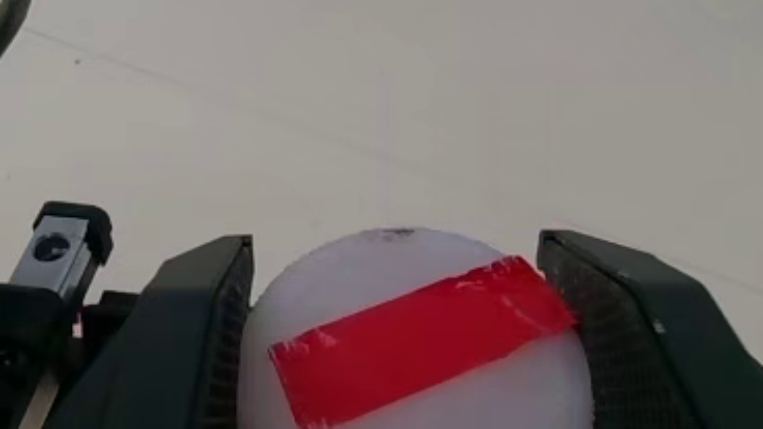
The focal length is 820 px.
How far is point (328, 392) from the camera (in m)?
0.080
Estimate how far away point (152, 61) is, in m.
0.420
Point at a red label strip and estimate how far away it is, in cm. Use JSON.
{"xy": [424, 338], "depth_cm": 8.3}
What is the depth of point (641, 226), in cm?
33.8
